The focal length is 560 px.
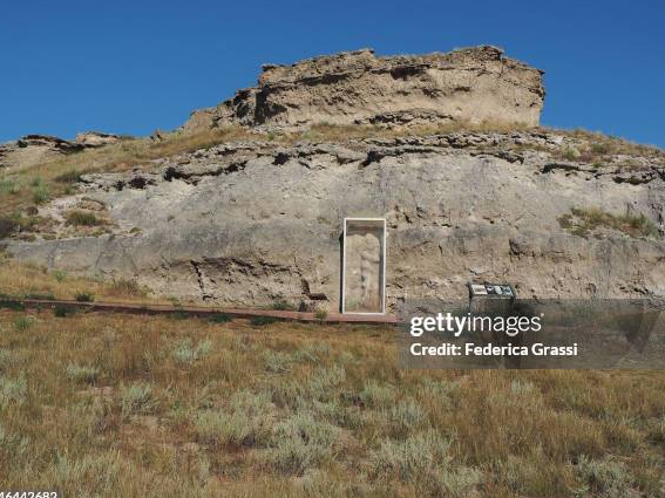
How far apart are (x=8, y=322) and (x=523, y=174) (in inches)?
710

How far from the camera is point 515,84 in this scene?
27566mm

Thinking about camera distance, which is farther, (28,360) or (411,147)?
(411,147)

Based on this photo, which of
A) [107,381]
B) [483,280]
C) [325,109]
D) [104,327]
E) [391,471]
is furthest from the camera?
[325,109]

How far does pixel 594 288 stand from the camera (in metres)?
18.8

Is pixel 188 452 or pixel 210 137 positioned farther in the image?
pixel 210 137

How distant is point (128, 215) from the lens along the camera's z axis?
79.2ft

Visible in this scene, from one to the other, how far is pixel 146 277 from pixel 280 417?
15.3 m

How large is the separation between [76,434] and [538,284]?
16.4 meters

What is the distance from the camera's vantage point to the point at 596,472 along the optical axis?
5381 millimetres

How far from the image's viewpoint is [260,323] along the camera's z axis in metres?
14.4

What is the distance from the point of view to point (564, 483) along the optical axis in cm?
517

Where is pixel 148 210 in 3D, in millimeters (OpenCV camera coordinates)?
(-7900, -1663, 23869)

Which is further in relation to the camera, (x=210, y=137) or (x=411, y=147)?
(x=210, y=137)

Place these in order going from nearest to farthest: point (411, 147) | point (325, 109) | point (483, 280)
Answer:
1. point (483, 280)
2. point (411, 147)
3. point (325, 109)

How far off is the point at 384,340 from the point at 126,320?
6.26m

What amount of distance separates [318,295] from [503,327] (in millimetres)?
8526

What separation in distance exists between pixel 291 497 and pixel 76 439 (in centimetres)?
249

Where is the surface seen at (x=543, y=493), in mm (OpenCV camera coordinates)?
(1925, 2235, 5099)

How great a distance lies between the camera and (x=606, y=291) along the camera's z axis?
18773 millimetres

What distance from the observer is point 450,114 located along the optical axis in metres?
26.5

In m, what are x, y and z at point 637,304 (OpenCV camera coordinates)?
(10.18, 1.84, 18.62)

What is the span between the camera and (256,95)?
99.4ft
